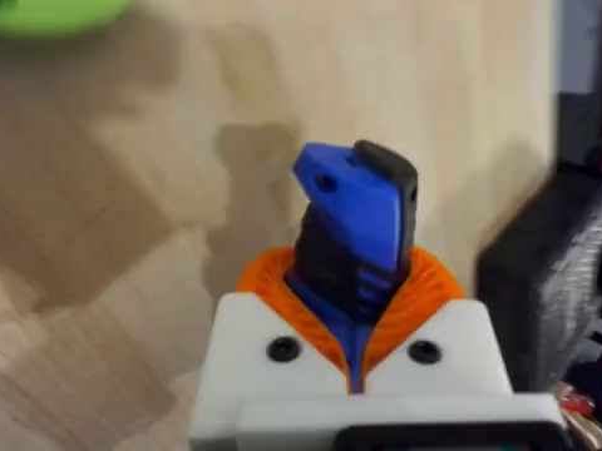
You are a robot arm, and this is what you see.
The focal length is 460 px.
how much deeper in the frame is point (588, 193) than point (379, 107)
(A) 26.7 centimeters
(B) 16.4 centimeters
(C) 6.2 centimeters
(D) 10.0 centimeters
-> (B) 16.4 centimeters
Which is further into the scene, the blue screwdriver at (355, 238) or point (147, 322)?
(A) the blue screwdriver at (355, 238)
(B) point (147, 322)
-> (B) point (147, 322)
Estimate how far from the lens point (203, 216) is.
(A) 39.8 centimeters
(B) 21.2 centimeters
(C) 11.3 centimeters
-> (B) 21.2 centimeters
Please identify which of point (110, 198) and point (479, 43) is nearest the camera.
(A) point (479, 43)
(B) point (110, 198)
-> (B) point (110, 198)
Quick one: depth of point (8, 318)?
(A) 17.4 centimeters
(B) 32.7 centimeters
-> (A) 17.4 centimeters
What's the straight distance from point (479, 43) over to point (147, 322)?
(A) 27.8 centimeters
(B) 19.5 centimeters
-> (A) 27.8 centimeters
